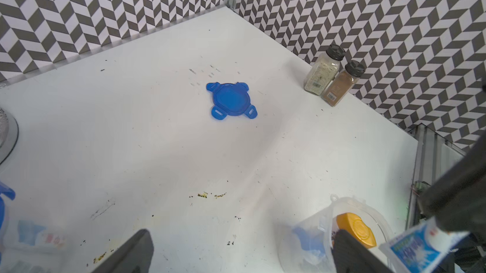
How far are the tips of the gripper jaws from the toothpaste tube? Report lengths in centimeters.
The toothpaste tube sits 12.5 cm from the gripper's fingertips.

